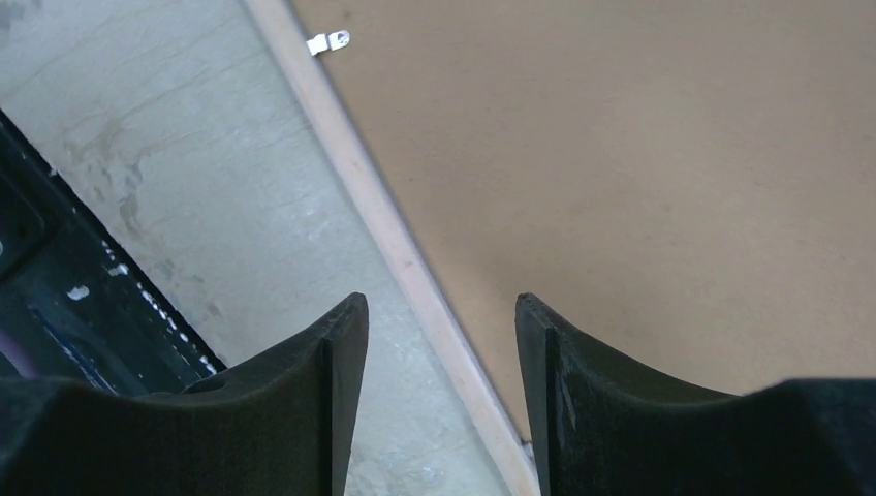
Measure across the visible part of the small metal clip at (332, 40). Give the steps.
Real size ~ 2.2 cm
Edge pixels: (308, 47), (349, 36)
Size in the image = sqrt((349 - 308)**2 + (47 - 36)**2) = 42 px
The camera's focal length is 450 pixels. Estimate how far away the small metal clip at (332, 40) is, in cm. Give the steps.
Depth = focal length * real size / size in the image = 450 * 2.2 / 42 = 23.6 cm
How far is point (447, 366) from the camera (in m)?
0.245
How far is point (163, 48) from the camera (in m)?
0.236
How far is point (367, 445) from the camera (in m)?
0.260
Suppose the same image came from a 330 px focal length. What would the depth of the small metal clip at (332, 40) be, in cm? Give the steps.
Depth = focal length * real size / size in the image = 330 * 2.2 / 42 = 17.3 cm
